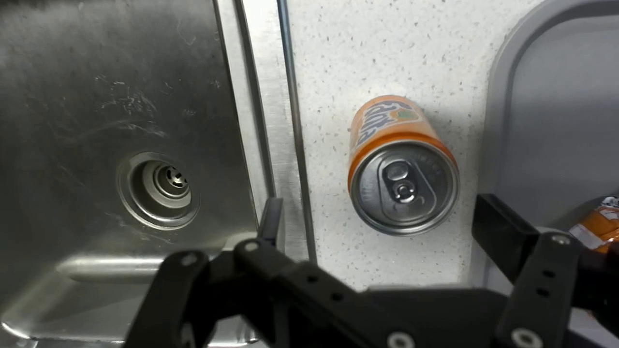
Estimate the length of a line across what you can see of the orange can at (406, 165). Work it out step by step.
Actual span ≈ 5.1 cm
Endpoints: (349, 165), (456, 165)
Span in the image = 456 − 349 = 107 px
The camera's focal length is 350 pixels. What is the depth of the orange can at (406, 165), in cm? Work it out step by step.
Distance = focal length × actual span / span in the image = 350 × 5.1 / 107 = 16.7 cm
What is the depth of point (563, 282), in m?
0.086
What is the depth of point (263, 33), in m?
0.250
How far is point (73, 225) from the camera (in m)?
0.514
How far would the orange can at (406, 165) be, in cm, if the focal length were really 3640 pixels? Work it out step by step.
Distance = focal length × actual span / span in the image = 3640 × 5.1 / 107 = 173.5 cm
